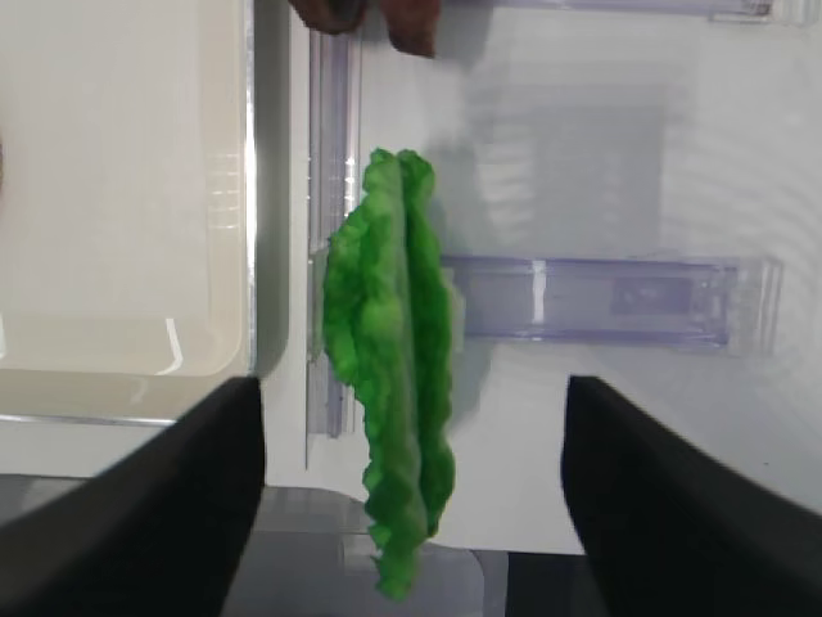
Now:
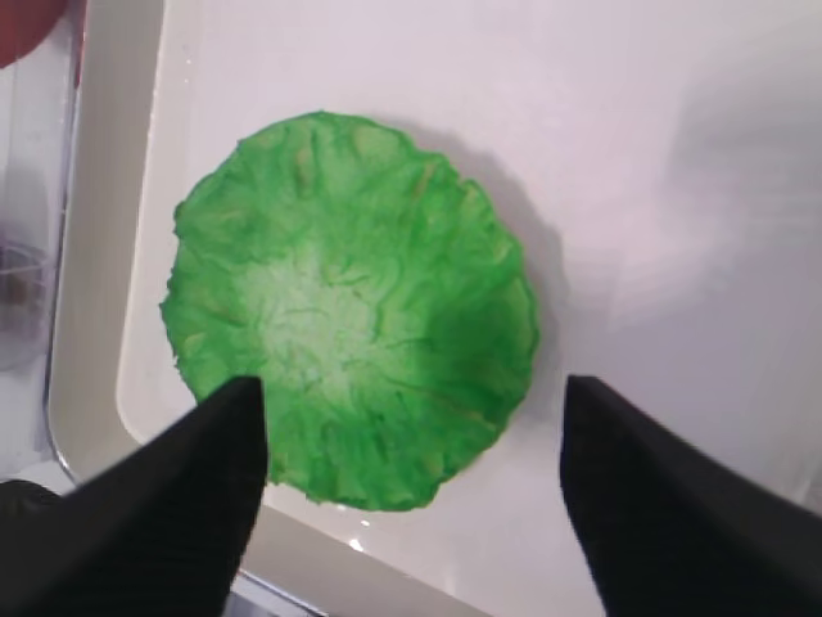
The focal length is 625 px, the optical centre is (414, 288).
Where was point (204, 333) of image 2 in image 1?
out of view
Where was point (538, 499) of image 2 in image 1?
[79, 257]
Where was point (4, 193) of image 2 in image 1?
out of view
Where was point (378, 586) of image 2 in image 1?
out of view
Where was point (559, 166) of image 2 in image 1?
out of view
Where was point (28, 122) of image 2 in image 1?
out of view
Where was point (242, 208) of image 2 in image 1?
out of view
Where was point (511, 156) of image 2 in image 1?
out of view
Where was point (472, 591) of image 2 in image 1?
[60, 360]
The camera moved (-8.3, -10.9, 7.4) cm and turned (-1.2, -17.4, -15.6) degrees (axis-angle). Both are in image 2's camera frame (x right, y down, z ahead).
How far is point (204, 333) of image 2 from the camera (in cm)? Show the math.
Match in image 1: out of view, so can't triangulate
Depth ≈ 20.5 cm
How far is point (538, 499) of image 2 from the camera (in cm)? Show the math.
Match in image 1: (79, 257)
Lens distortion: small
With the camera's turn undone = (79, 257) rotated by (1.2, 17.4, 15.6) degrees = (312, 192)
Shift in y = 192 - 499 = -307 px
Pixels from centre = 192 - 288 = -96 px
Depth = (focal length × move down - pixels from centre × move ahead) / shift = (625 × (-10.9) - (-96) × 7.4) / (-307) = (-6812.5 - (-710.4)) / (-307) = -6102.1 / (-307) = 19.9 cm
